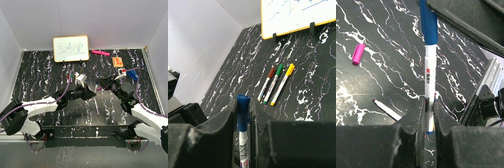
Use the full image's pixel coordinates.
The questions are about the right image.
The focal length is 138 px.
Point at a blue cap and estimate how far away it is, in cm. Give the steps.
Location: (428, 24)
Edge pixels: (427, 7), (431, 44)
Apparent size = sqrt((431 - 427)^2 + (44 - 7)^2) = 37 px
Actual size ≈ 2.6 cm
Distance = focal length * actual size / apparent size = 138 * 2.6 / 37 = 9.7 cm
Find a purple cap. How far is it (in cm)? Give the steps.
Location: (358, 54)
Edge pixels: (354, 64), (361, 43)
Apparent size = sqrt((361 - 354)^2 + (64 - 43)^2) = 22 px
Actual size ≈ 4.3 cm
Distance = focal length * actual size / apparent size = 138 * 4.3 / 22 = 27.0 cm
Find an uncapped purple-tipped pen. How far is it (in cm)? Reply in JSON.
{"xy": [388, 110], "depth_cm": 26.4}
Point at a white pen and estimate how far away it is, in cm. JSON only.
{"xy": [429, 80], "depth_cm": 11.8}
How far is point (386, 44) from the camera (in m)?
0.309
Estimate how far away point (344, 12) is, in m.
0.273
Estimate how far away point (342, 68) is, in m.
0.242
